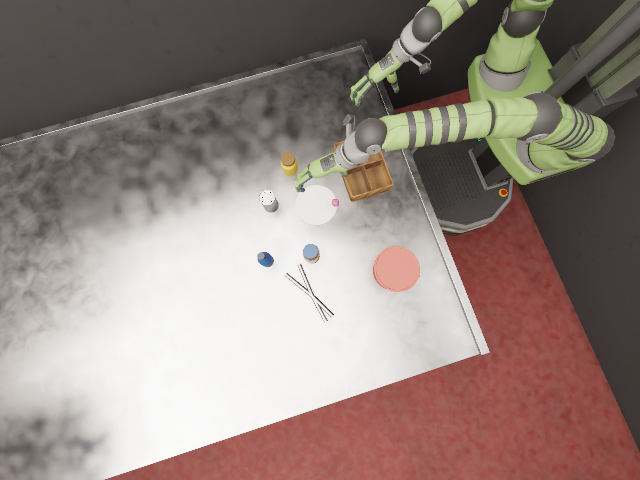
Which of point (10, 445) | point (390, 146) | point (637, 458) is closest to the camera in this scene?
point (390, 146)

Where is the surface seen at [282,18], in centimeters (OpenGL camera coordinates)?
(-14.9, 87.8, -127.1)

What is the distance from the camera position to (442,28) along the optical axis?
82.0cm

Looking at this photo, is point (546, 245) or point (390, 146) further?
point (546, 245)

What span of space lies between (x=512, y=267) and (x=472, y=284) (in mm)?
280

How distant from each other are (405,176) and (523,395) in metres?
1.566

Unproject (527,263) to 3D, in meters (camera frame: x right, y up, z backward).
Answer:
(1.301, -0.147, -2.011)

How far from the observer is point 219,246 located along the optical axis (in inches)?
46.62

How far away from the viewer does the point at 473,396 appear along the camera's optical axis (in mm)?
1866

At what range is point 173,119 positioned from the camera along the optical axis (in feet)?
4.216

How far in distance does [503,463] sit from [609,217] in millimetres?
1434

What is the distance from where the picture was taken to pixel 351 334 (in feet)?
3.675

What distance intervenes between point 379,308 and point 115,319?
937 mm

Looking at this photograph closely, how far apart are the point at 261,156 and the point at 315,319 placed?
65.3cm

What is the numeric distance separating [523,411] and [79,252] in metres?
2.361

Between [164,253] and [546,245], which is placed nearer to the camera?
[164,253]

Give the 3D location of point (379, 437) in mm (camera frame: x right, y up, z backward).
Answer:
(339, -1126, -1829)

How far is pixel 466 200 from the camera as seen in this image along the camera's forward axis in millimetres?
1822

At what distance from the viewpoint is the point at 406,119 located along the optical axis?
2.261 feet

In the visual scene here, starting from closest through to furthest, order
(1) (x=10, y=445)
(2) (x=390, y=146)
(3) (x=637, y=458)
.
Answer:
(2) (x=390, y=146), (1) (x=10, y=445), (3) (x=637, y=458)

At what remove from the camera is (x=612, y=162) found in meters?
1.466

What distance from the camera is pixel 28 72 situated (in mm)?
1166

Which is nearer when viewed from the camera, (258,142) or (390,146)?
(390,146)
